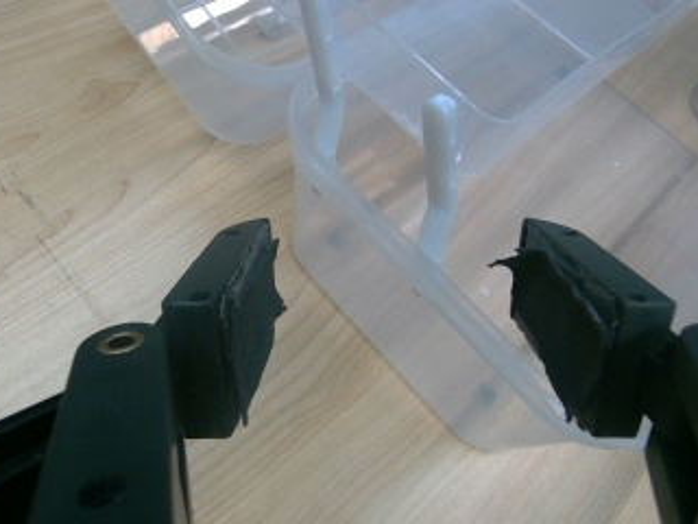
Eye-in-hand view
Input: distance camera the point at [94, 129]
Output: From the viewpoint of this photo, the point at [94, 129] is 0.291 metres away.
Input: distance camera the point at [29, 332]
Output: From the viewpoint of this photo, the point at [29, 332] is 0.235 metres away.
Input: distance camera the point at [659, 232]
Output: From the viewpoint of this photo, the point at [659, 232] is 0.324 metres away.
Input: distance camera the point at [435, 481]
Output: From the viewpoint of this photo, the point at [435, 481] is 0.232 metres away.
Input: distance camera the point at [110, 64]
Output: From the viewpoint of this photo, the point at [110, 64] is 0.314 metres away.
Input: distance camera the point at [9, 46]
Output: From the viewpoint of this photo, the point at [9, 46] is 0.307 metres away.
